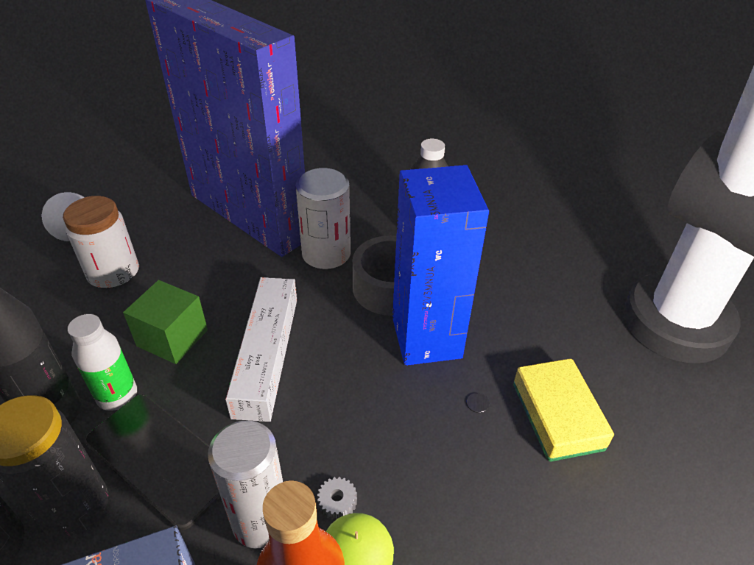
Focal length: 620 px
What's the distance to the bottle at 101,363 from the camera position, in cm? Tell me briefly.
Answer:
About 61.6 cm from the camera.
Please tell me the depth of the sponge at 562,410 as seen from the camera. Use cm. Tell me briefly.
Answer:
64.0 cm from the camera.
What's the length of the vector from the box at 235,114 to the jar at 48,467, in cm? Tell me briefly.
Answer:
Close to 43.3 cm.
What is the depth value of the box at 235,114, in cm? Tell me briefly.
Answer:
Maybe 73.6 cm.
